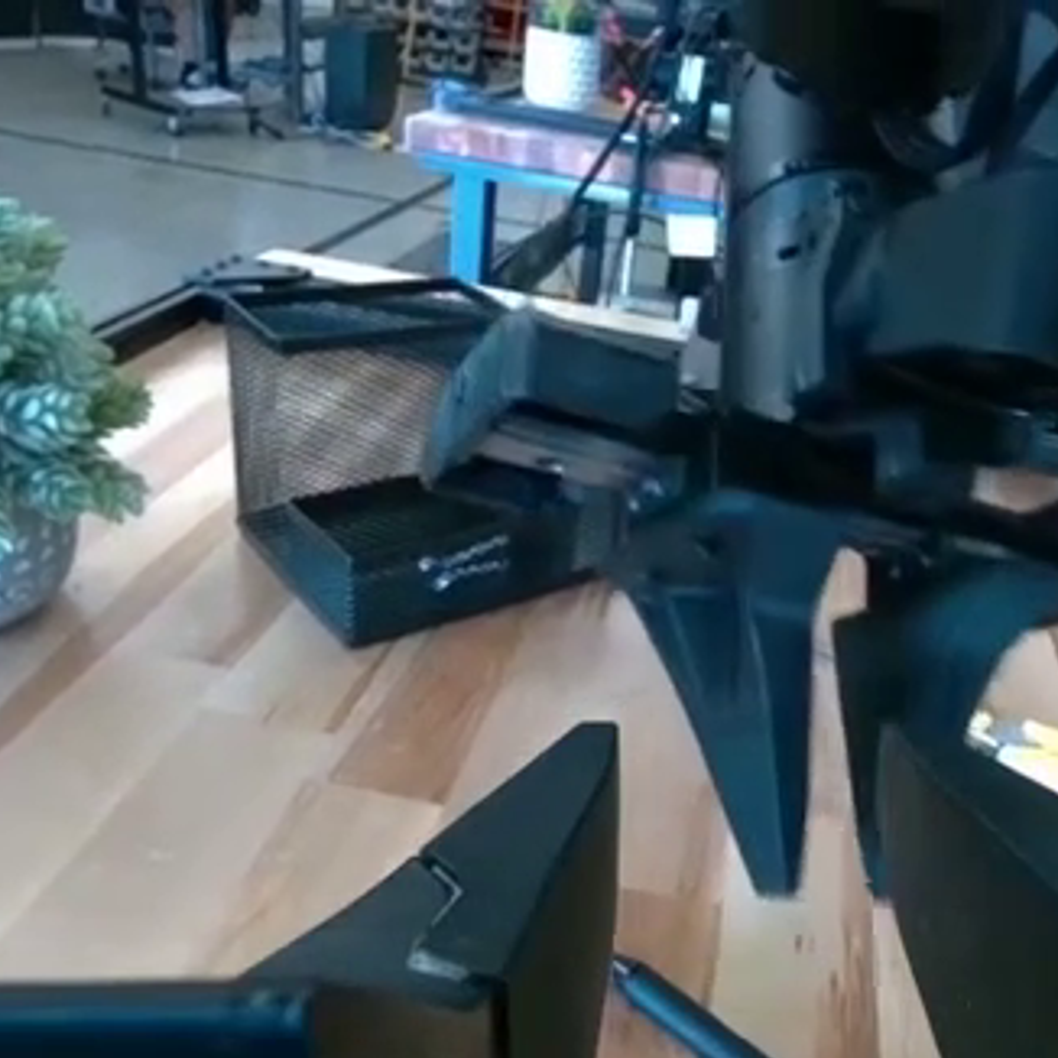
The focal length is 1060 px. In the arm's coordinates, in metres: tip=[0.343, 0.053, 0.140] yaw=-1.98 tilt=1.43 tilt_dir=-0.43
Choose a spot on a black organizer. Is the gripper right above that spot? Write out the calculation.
Black organizer: pixel (400, 556)
Going straight down, the gripper lands: below the picture
Offset right in the picture ≈ -0.096 m
Offset up in the picture ≈ 0.260 m
Picture right, in the arm's axes = (cos(yaw), sin(yaw)) = (cos(-1.98), sin(-1.98)) = (-0.398, -0.917)
Picture up, in the arm's axes = (-sin(yaw), cos(yaw)) = (0.917, -0.398)
Move = offset right × picture right + offset up × picture up = -0.096 × (-0.398, -0.917) + 0.260 × (0.917, -0.398) = (0.277, -0.015) m
New position = tip + move = (0.343, 0.053) + (0.277, -0.015) = (0.620, 0.038) m
Distance to move = √(0.277² + (-0.015)²) = 0.277 m
Lined up (within 0.02 m)? 0.277 ≥ 0.02, so no
